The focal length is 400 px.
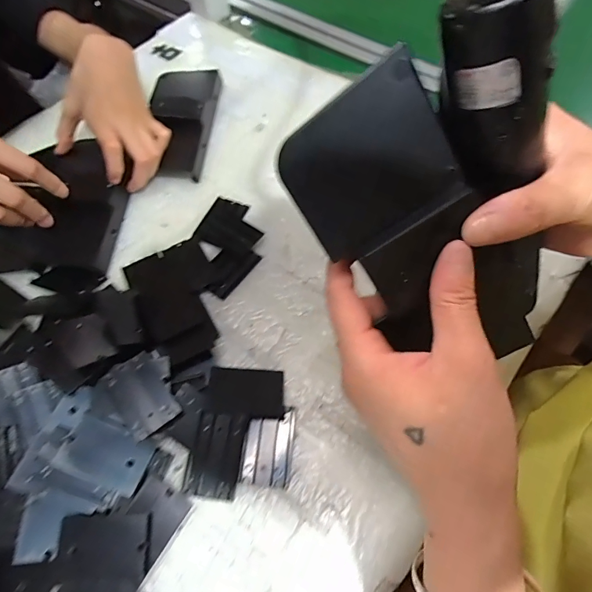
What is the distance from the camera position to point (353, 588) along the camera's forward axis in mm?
242

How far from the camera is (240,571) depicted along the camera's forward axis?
9.90 inches

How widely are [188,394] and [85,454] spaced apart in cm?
7.5

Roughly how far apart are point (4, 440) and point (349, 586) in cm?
24.3

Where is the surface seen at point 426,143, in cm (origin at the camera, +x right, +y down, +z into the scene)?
(5.7, -6.7, 17.4)

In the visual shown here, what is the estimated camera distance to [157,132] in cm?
39.1

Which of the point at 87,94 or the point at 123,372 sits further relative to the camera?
the point at 87,94

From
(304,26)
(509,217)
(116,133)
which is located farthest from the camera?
(304,26)

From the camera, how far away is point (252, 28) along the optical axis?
1.820 ft

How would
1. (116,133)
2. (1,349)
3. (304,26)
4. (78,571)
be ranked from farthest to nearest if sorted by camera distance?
1. (304,26)
2. (116,133)
3. (1,349)
4. (78,571)

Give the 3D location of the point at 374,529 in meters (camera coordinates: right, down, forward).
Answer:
(0.050, 0.149, 0.253)

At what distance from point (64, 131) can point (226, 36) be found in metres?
0.271

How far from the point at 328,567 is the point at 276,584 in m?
0.034

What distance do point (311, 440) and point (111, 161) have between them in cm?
29.6

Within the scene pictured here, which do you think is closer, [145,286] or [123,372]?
[123,372]

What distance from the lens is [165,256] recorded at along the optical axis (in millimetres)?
361

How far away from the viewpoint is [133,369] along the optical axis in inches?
11.38

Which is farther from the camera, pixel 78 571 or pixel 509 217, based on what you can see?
pixel 78 571

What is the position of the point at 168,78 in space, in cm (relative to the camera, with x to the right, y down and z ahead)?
(-14.9, -25.3, 46.2)

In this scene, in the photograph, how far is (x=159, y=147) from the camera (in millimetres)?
384

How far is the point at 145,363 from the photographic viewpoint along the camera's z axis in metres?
0.292

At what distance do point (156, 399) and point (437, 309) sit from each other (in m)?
0.204

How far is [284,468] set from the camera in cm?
27.7
